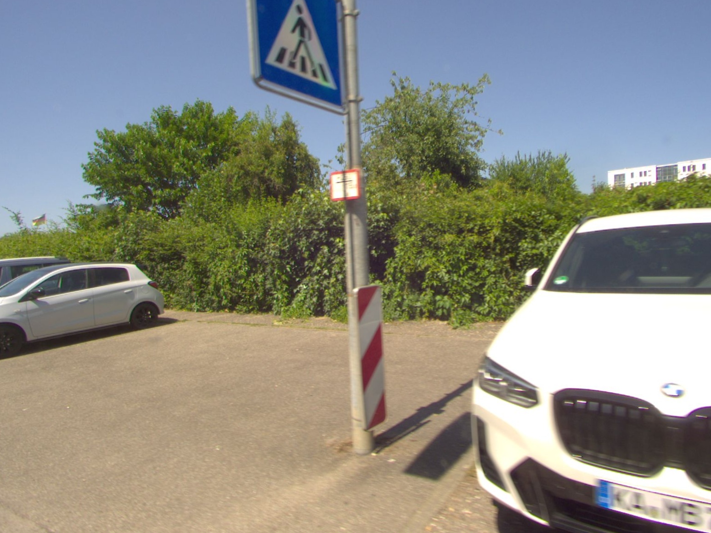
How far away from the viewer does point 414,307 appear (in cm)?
864

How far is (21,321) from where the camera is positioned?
825 cm

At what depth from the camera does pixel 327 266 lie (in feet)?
32.4

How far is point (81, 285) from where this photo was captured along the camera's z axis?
9.35 m

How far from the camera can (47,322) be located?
28.1 feet

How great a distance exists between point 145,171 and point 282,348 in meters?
20.2

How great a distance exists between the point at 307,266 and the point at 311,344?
3547 mm

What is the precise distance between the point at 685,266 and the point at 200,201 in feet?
56.4

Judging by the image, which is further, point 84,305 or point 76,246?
point 76,246

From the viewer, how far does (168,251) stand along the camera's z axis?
12911mm

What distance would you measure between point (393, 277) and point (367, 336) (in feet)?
8.00

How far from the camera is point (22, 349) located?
8.55 meters

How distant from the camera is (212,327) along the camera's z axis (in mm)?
9283

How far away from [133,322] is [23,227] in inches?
596

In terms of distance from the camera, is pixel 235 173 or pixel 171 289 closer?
pixel 171 289

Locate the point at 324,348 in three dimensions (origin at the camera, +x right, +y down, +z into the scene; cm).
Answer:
(-46, 119, 684)

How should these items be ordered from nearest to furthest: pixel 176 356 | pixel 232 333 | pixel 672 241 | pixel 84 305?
1. pixel 672 241
2. pixel 176 356
3. pixel 232 333
4. pixel 84 305

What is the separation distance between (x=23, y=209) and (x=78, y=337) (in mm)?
15033

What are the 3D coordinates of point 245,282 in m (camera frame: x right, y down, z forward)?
(-2.65, 0.36, 11.01)

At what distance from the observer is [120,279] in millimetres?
10308

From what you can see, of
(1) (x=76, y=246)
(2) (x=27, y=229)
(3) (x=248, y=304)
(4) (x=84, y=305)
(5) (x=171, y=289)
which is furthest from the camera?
(2) (x=27, y=229)

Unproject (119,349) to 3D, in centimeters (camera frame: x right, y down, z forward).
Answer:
(-395, 134, 779)

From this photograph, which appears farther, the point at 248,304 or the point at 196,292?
the point at 196,292
